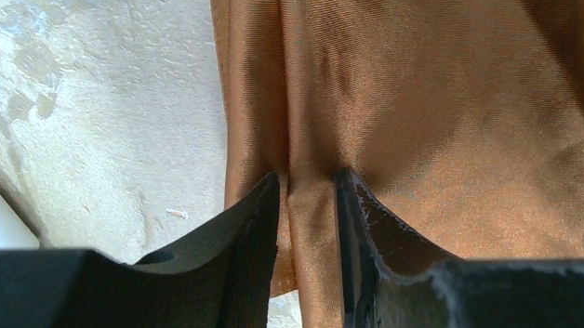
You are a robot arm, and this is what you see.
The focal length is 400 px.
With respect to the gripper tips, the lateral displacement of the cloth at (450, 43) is 4.4 cm right.
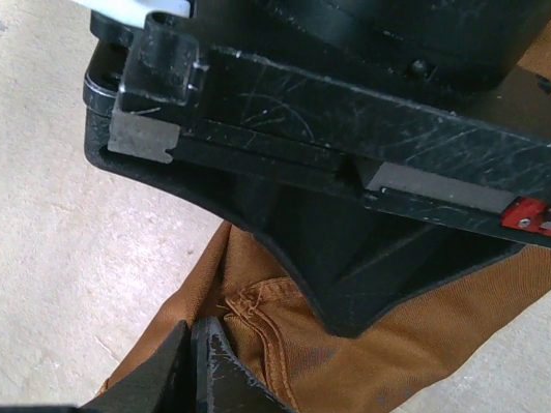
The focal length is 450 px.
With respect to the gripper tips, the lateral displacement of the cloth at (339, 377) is 5.0 cm right.
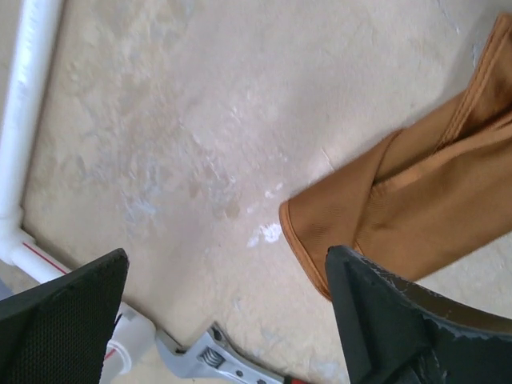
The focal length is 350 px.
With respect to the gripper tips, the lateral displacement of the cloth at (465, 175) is 13.1 cm right.
